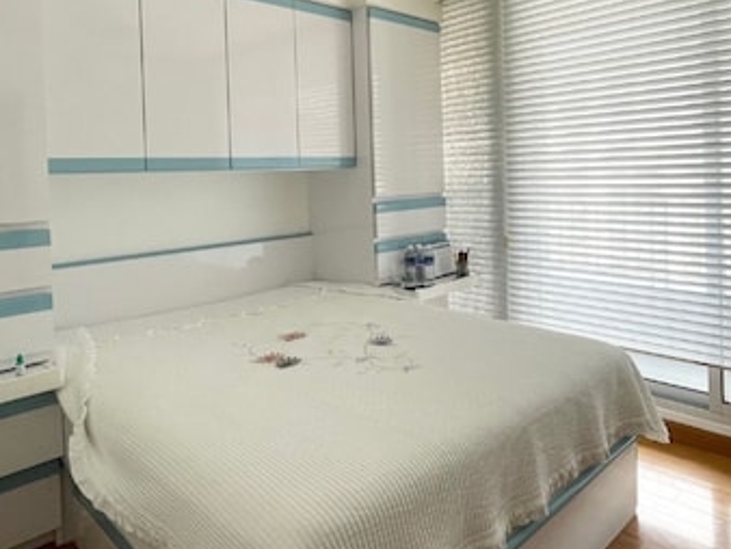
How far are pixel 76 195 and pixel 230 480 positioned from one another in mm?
1755

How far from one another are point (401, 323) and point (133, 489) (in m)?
1.14

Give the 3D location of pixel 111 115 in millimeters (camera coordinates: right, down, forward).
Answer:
(-1010, -666, 2295)

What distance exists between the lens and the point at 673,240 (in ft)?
7.85

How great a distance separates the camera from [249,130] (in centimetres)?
269

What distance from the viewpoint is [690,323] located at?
2404mm

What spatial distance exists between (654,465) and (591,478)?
0.86 m

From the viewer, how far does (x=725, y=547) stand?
194 cm

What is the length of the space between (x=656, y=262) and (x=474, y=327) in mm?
979

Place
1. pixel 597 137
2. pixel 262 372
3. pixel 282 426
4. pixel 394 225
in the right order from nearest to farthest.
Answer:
pixel 282 426 → pixel 262 372 → pixel 597 137 → pixel 394 225

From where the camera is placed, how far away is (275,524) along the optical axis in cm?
120

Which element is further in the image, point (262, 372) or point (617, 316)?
point (617, 316)

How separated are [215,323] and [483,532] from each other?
154 cm

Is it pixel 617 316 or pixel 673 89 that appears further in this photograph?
pixel 617 316

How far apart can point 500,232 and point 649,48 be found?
4.28 feet

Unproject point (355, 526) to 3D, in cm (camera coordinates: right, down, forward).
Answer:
(0, 48, 120)

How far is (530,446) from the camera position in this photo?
158 centimetres

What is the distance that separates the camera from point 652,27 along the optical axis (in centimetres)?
229

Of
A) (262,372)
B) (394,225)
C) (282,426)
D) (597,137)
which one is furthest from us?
(394,225)

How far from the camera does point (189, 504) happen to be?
1.39 m

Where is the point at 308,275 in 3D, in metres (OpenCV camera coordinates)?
(-0.31, -0.03, 3.43)

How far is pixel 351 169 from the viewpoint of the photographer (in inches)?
124

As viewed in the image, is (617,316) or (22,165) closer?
(22,165)
